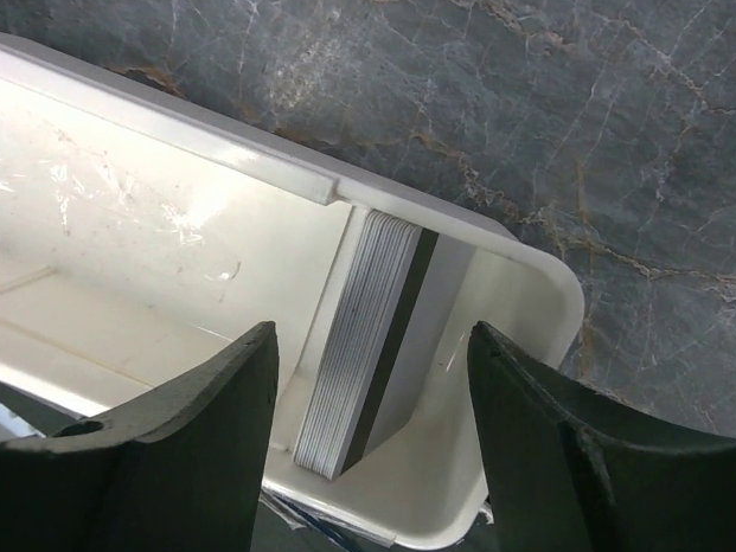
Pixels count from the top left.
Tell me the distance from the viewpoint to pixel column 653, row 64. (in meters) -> 0.159 meters.
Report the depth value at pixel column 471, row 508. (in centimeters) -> 15.0 centimeters.
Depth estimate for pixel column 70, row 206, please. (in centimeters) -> 20.0 centimeters.
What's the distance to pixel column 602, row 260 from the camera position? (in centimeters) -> 18.0 centimeters.
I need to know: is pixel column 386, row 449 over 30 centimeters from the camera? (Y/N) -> N.
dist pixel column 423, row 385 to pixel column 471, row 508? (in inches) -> 2.0 inches.
